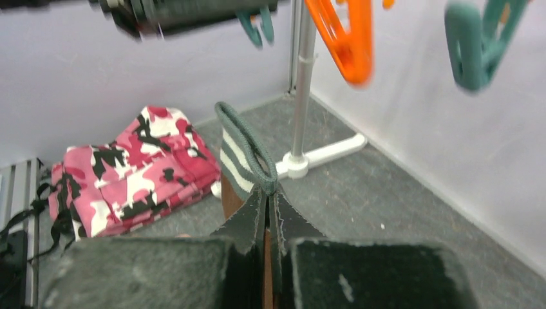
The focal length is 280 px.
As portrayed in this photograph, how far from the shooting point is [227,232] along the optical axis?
81 mm

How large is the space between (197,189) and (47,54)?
0.396 metres

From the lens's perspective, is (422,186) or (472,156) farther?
(422,186)

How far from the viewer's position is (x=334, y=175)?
1.994 feet

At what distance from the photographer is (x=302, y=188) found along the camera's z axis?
582mm

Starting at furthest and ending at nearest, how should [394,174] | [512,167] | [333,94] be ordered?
[333,94]
[394,174]
[512,167]

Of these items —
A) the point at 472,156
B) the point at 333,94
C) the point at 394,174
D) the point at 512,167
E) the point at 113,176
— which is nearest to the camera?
the point at 512,167

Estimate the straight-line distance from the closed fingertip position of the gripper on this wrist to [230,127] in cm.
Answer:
3.9

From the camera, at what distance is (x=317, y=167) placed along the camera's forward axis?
0.627 meters

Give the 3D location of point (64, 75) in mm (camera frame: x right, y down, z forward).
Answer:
(-432, -167, 576)

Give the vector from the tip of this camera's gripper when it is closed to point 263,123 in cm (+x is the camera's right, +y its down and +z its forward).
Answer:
(-2.1, -10.0, 59.0)

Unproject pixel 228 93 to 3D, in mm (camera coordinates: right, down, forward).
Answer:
(-127, -181, 814)

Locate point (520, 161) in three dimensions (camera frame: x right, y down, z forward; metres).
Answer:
(0.403, 0.009, 0.447)

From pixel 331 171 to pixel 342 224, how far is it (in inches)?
5.32

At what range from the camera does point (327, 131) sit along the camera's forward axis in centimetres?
71.8

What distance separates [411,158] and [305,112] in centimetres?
29.2

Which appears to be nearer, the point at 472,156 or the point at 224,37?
the point at 472,156

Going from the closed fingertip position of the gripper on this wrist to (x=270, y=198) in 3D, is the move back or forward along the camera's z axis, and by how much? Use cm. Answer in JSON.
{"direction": "back", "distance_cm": 3.3}

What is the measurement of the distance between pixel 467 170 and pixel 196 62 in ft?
2.132

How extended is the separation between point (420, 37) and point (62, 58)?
0.703 m

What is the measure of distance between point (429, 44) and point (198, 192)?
1.699ft

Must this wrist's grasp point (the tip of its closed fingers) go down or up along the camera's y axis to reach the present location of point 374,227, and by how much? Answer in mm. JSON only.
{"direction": "down", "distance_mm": 117}

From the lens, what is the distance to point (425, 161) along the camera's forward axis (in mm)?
598

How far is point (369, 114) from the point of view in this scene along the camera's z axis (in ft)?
2.269

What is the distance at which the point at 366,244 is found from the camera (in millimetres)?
33

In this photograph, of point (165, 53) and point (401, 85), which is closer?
point (401, 85)

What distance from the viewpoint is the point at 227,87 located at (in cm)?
80.2
